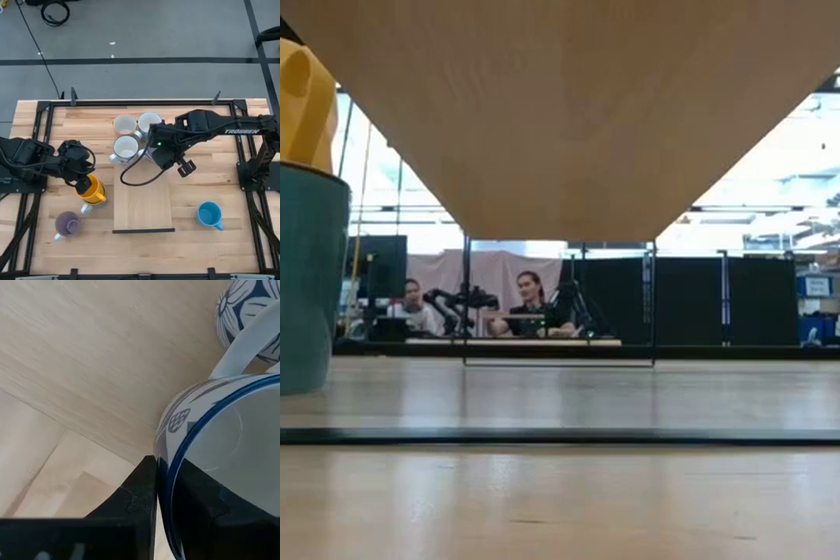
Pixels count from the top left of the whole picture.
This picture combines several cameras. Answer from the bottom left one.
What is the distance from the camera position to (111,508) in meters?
0.062

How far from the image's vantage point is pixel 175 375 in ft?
0.669

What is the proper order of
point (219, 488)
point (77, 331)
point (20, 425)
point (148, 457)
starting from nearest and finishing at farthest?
point (219, 488)
point (148, 457)
point (77, 331)
point (20, 425)

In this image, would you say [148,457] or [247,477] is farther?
[247,477]

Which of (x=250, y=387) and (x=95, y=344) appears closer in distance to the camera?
(x=250, y=387)

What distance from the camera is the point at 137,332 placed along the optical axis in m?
0.192

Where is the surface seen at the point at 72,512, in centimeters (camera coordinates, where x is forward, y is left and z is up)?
(34.5, 9.2, -12.6)

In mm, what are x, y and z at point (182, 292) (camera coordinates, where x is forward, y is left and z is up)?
(197, -33, 99)

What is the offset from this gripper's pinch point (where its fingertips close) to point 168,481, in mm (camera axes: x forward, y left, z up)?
(-24, 2, -1)

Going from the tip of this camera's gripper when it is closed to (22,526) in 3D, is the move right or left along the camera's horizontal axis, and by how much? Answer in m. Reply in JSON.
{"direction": "left", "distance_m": 0.028}

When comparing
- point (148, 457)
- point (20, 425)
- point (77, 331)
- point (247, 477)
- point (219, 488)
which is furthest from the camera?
point (20, 425)

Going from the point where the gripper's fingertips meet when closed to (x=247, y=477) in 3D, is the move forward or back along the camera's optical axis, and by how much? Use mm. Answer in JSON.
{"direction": "forward", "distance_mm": 38}

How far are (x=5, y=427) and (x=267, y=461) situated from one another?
29.2 cm

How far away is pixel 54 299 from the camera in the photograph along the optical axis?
174mm

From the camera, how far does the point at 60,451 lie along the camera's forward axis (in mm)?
331

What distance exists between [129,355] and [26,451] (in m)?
0.207

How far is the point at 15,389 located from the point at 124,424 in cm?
8.1

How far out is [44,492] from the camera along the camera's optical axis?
33.3cm

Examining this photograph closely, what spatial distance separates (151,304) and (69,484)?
250mm

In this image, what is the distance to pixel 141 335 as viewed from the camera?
0.193 m

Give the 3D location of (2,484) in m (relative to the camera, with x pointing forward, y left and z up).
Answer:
(0.321, 0.174, -0.081)

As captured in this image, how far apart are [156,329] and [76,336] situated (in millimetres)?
60

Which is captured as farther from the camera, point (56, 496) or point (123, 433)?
point (56, 496)

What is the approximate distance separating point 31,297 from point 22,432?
19.2 centimetres

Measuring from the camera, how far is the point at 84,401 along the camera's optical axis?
0.187m

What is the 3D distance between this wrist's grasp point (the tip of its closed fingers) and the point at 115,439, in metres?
0.096

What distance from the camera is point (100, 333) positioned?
0.185 m
